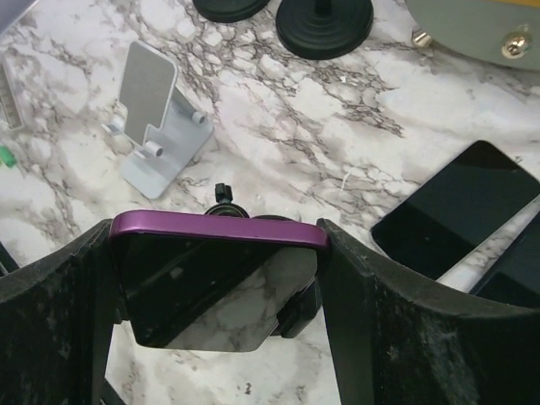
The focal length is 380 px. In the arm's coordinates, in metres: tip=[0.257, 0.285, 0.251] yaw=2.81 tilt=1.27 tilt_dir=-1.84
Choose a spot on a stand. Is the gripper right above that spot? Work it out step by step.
Stand: pixel (324, 17)
Going straight down, the gripper lands at: (281, 292)
Offset right in the image ≈ 0.072 m
Offset up in the image ≈ 0.295 m
Image right, in the arm's axes = (cos(yaw), sin(yaw)) = (cos(2.81), sin(2.81)) = (-0.946, 0.326)
Image up, in the arm's axes = (-sin(yaw), cos(yaw)) = (-0.326, -0.946)
Move = offset right × image right + offset up × image up = 0.072 × (-0.946, 0.326) + 0.295 × (-0.326, -0.946) = (-0.164, -0.256) m
Target = tip + move = (0.257, 0.285) + (-0.164, -0.256) = (0.093, 0.029) m
Length of the move = √((-0.164)² + (-0.256)²) = 0.304 m
Lined up (within 0.02 m)? 0.304 ≥ 0.02, so no
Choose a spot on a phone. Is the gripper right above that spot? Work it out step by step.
Phone: pixel (480, 190)
Going straight down, the gripper lands at: (281, 292)
Offset right in the image ≈ 0.189 m
Offset up in the image ≈ 0.080 m
Image right, in the arm's axes = (cos(yaw), sin(yaw)) = (cos(2.81), sin(2.81)) = (-0.946, 0.326)
Image up, in the arm's axes = (-sin(yaw), cos(yaw)) = (-0.326, -0.946)
Move = offset right × image right + offset up × image up = 0.189 × (-0.946, 0.326) + 0.080 × (-0.326, -0.946) = (-0.205, -0.014) m
Target = tip + move = (0.257, 0.285) + (-0.205, -0.014) = (0.052, 0.271) m
Length of the move = √((-0.205)² + (-0.014)²) = 0.205 m
Lined up (within 0.02 m)? 0.205 ≥ 0.02, so no
